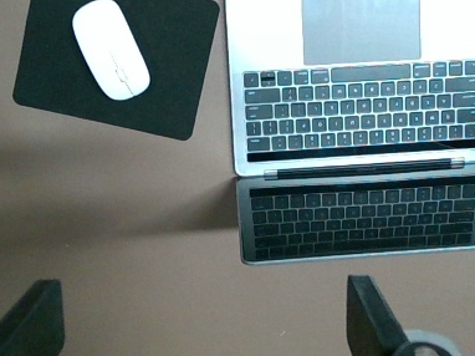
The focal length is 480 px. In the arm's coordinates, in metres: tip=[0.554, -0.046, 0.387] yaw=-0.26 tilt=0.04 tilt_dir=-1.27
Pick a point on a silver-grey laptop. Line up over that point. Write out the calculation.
Silver-grey laptop: pixel (353, 76)
Where the gripper would land: (221, 119)
Offset right in the image ~ 0.151 m
Offset up in the image ~ 0.045 m
Image right, in the arm's axes = (cos(yaw), sin(yaw)) = (cos(-0.26), sin(-0.26)) = (0.966, -0.257)
Image up, in the arm's axes = (-sin(yaw), cos(yaw)) = (0.257, 0.966)
Move = offset right * image right + offset up * image up = 0.151 * (0.966, -0.257) + 0.045 * (0.257, 0.966) = (0.157, 0.005) m
Goal = tip + move = (0.554, -0.046) + (0.157, 0.005) = (0.711, -0.041) m
Distance to move = sqrt(0.157**2 + 0.005**2) = 0.157 m
Already lined up (within 0.02 m)? 0.157 >= 0.02, so no
